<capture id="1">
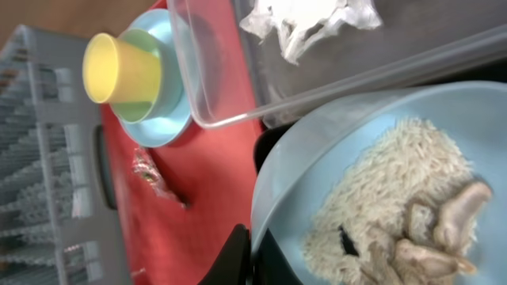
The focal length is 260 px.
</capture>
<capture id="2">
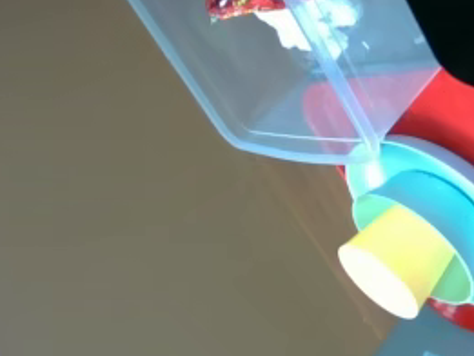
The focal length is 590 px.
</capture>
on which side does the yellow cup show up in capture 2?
right
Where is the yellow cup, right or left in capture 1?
left
